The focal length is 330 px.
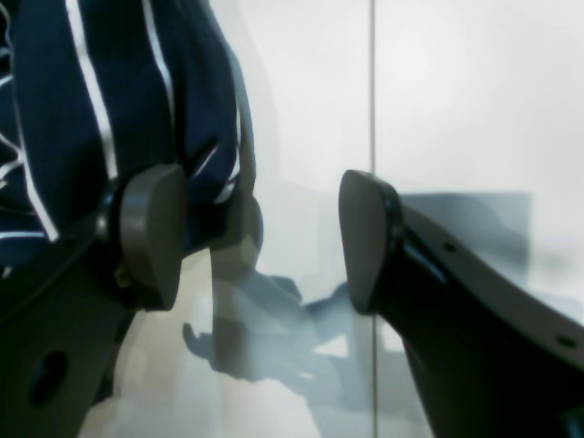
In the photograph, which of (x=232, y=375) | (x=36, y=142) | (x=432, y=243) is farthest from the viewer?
(x=232, y=375)

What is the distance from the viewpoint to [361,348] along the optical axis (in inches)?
5.18

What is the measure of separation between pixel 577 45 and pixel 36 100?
0.538 ft

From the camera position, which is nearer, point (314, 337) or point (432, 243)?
point (432, 243)

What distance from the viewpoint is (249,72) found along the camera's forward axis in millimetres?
126

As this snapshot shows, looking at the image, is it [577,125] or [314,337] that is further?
[314,337]

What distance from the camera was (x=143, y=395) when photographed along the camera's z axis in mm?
180

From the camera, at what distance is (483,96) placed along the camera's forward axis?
10.4 cm

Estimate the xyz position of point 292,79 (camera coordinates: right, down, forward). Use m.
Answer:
(0.000, -0.050, 0.122)

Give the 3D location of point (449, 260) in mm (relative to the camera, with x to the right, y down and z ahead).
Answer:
(32, 8, 71)

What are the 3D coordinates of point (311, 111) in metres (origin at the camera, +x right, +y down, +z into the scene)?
(0.007, -0.039, 0.121)

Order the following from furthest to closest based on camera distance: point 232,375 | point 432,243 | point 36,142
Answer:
point 232,375
point 36,142
point 432,243

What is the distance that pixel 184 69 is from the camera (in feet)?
0.397

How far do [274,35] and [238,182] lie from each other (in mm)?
56

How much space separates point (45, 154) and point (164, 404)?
14.2 cm

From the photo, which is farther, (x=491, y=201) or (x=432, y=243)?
(x=491, y=201)

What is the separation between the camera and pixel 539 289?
0.109 m

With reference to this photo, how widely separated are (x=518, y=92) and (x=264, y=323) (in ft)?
0.392

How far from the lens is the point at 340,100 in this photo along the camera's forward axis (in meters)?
0.118

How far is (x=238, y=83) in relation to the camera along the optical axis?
5.03 inches

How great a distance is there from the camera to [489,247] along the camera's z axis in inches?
4.37

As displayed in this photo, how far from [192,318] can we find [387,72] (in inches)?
5.19

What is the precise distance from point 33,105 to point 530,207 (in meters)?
0.164
